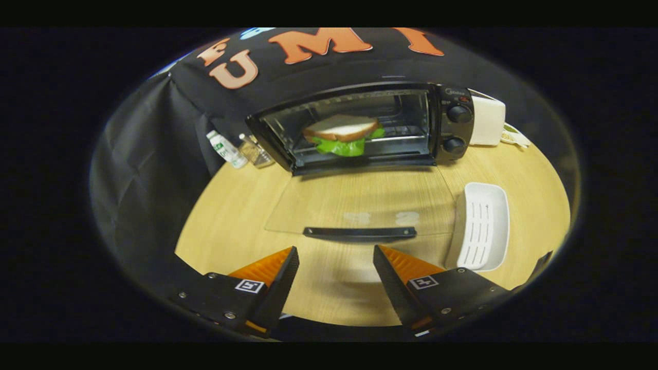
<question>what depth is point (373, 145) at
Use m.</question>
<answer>about 0.286 m</answer>
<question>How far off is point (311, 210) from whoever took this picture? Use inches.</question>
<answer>about 12.1 in</answer>
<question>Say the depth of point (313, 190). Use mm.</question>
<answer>about 334 mm</answer>
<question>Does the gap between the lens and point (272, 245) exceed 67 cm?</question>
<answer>nope</answer>
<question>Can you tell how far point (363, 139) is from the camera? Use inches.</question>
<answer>about 10.1 in</answer>
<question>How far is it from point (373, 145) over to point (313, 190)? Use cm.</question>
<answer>about 15.3 cm</answer>
